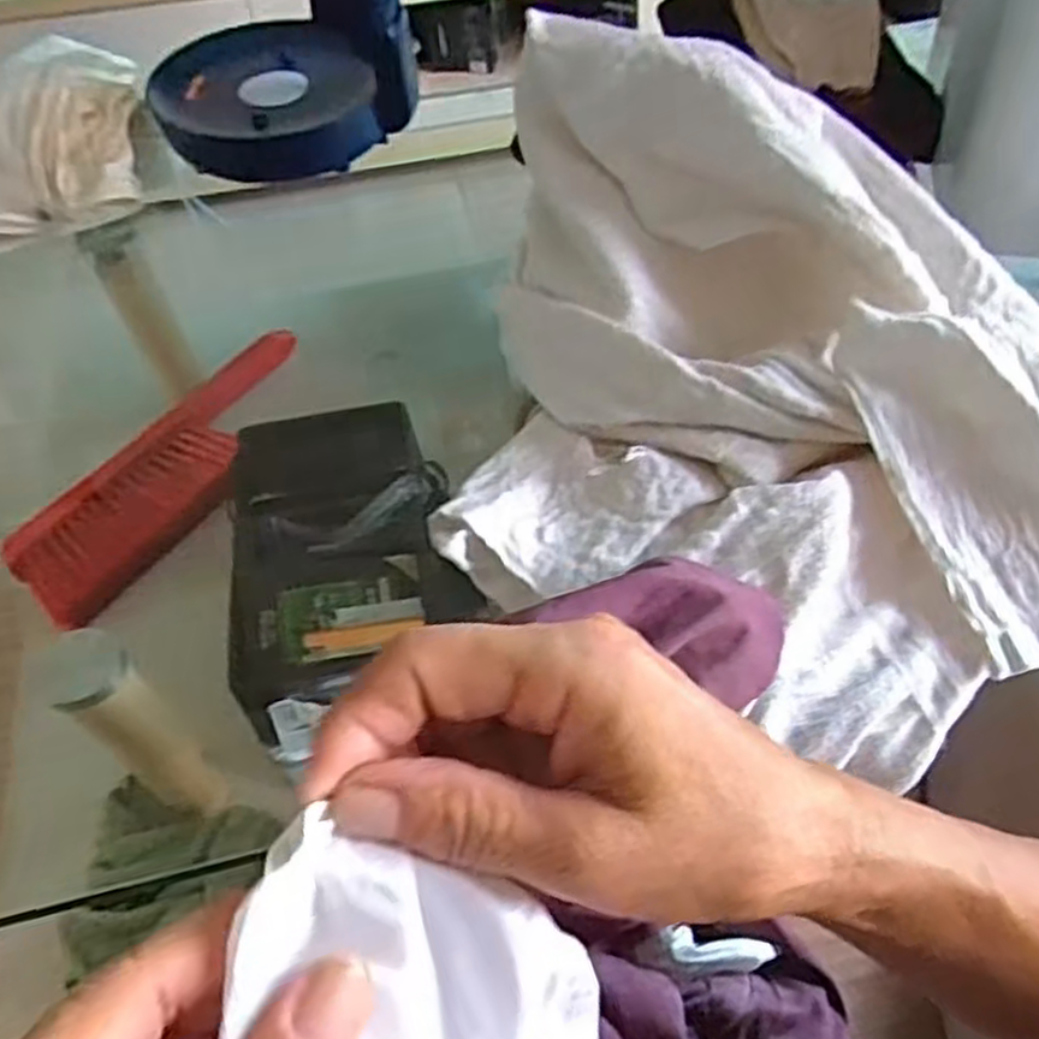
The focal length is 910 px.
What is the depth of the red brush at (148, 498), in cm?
75.3
